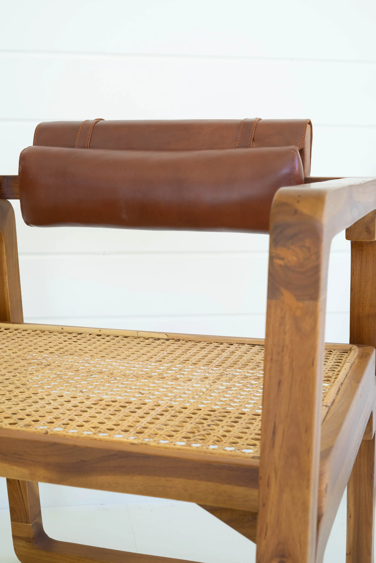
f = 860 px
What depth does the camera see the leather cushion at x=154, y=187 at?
Around 1.31 meters.
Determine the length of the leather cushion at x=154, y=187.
Around 0.43 meters, longest side.
